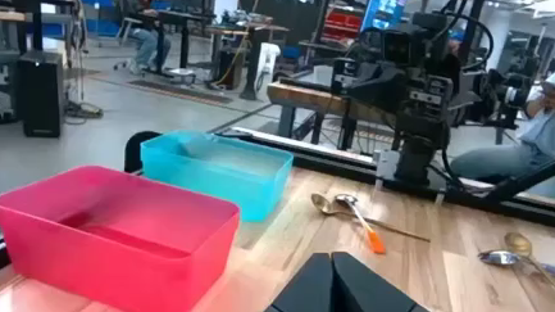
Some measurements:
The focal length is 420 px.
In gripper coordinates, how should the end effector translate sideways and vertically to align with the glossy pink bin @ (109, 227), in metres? Left: 0.22 metres and down: 0.13 metres.
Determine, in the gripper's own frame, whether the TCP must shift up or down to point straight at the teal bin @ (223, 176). Down.
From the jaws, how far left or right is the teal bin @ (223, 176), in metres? Left: 0.10 metres.
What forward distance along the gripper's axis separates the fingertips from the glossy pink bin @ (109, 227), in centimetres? About 32 centimetres.
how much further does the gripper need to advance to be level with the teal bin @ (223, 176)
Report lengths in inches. About 16 inches.
